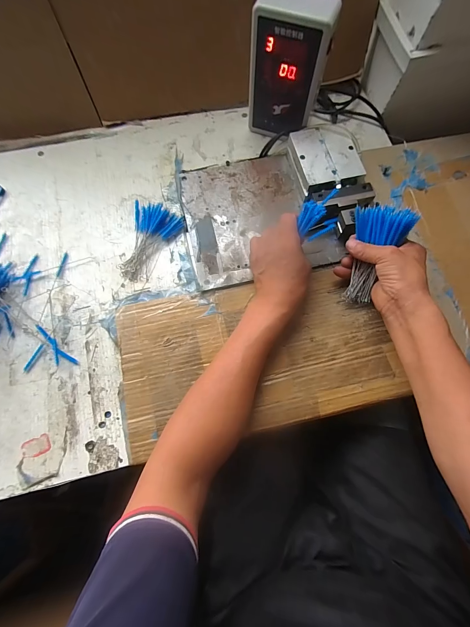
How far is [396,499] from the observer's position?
40.0 centimetres

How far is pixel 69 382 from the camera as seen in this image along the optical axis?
0.396 m

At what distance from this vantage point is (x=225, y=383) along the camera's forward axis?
1.099ft

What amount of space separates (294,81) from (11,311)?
0.555 meters

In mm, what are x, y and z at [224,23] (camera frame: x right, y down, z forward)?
(-17, -486, 466)

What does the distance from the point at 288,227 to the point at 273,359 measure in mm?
184

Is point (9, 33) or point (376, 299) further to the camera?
point (9, 33)

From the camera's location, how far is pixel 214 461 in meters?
0.316

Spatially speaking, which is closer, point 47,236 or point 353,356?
point 353,356

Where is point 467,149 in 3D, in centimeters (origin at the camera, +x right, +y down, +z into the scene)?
(43.9, -31.0, 52.4)

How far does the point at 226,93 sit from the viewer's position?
539 millimetres

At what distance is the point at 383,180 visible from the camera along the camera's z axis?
49.3 cm

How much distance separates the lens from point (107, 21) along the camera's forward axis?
43.8 centimetres

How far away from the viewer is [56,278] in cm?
44.3

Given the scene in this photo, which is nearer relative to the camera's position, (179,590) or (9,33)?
(179,590)

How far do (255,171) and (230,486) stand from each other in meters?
0.511

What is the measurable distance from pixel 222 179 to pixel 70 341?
1.196ft

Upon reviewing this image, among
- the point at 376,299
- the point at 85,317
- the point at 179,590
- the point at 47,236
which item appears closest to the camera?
the point at 179,590

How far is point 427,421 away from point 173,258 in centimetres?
41.0

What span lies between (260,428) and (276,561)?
171 mm

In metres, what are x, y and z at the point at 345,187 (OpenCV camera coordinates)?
(0.176, -0.201, 0.441)

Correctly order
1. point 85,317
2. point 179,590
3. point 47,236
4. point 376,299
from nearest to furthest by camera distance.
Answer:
point 179,590
point 376,299
point 85,317
point 47,236

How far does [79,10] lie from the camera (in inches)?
16.67
